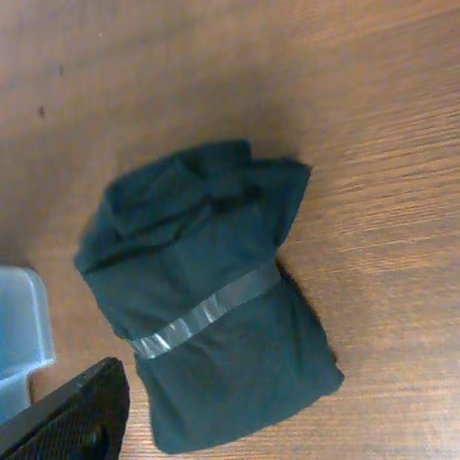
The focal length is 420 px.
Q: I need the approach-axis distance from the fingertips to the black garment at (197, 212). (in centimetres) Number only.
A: 13.6
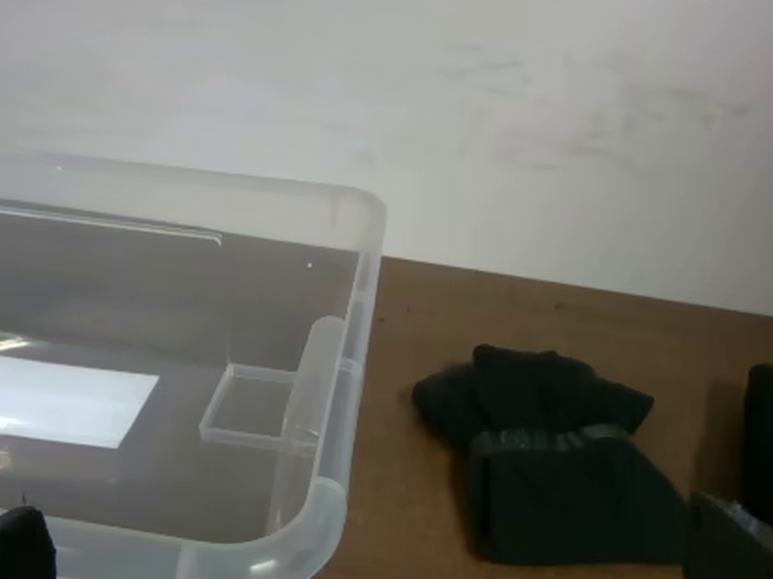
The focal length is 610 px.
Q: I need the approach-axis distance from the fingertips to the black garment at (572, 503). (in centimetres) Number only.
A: 17.1
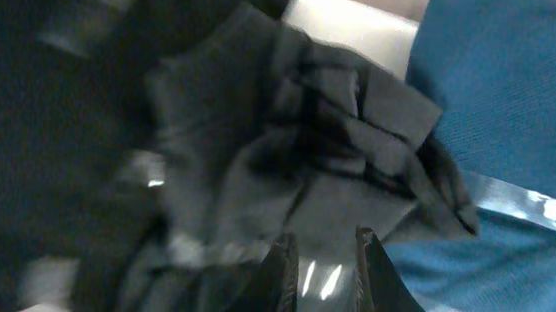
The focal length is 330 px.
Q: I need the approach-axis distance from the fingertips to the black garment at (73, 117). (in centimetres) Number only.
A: 3.0
